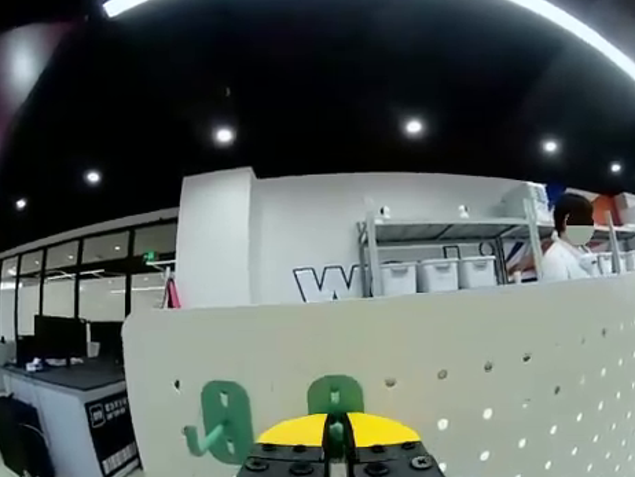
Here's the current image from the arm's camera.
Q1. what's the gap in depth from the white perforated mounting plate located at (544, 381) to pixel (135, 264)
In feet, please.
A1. 10.1 ft.

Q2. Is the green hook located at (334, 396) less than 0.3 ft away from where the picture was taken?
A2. Nope.

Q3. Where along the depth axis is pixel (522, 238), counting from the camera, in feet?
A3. Close to 8.4 ft.

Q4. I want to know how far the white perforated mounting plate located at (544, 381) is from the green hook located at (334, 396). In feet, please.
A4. It's about 0.4 ft.

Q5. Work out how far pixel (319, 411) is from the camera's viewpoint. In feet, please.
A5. The depth is 0.4 ft.

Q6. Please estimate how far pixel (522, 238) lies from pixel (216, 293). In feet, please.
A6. About 10.2 ft, straight-line.

